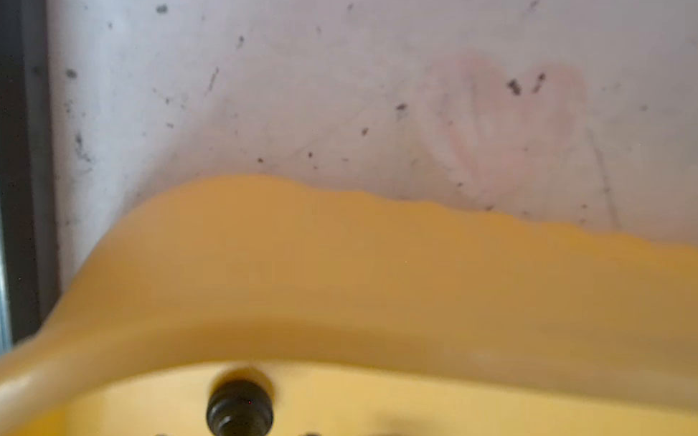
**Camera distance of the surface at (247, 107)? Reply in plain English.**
Its depth is about 10.1 cm.

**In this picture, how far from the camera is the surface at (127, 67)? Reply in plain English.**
Maybe 9.1 cm.

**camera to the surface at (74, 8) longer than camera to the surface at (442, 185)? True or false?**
false

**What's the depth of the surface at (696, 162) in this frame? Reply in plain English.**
Somewhere near 13.4 cm.

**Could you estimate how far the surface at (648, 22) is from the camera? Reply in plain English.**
Roughly 11.5 cm.

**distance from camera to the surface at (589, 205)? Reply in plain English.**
About 13.3 cm from the camera.

